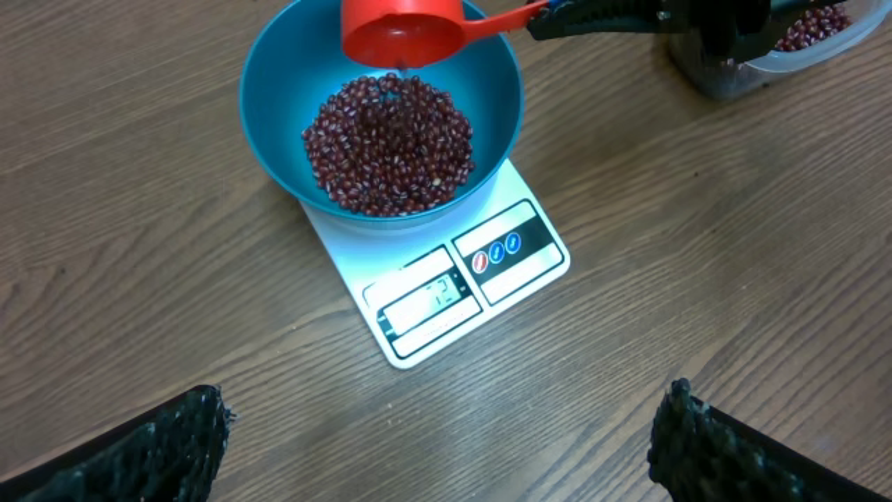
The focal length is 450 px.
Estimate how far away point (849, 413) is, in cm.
32.9
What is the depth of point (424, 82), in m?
0.339
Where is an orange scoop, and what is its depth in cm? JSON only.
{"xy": [404, 34], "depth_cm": 22.6}
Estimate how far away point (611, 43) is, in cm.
41.3
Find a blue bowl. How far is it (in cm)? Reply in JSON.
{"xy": [298, 67], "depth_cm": 30.5}
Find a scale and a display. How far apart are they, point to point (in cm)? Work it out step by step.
Scale: pixel (438, 274), depth ~ 32.2 cm
Display: pixel (425, 301), depth ~ 31.7 cm
Difference in the image plane ~ 2.1 cm
Depth difference = 32.2 - 31.7 = 0.5 cm
Total distance = sqrt(difference in the image plane**2 + depth difference**2) = sqrt(2.1**2 + 0.5**2) = 2.2 cm
